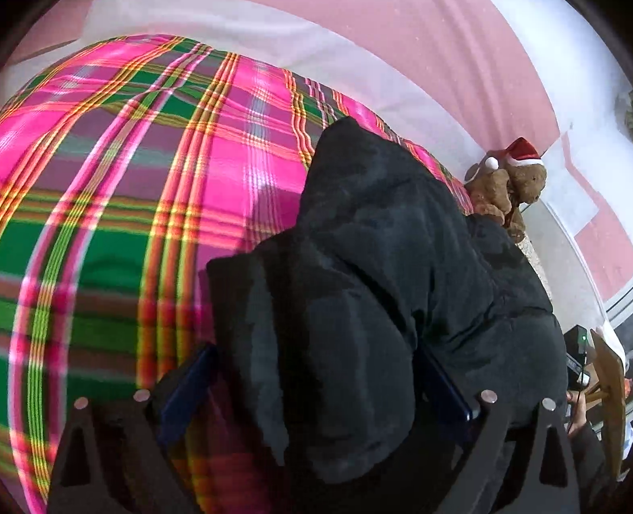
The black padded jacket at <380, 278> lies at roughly 8.4 cm from the camera.
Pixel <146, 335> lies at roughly 8.9 cm from the camera.
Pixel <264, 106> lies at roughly 29.5 cm from the camera.
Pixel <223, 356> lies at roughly 9.2 cm from the camera.
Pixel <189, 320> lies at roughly 10.6 cm from the camera.
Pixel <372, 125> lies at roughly 55.8 cm from the camera.
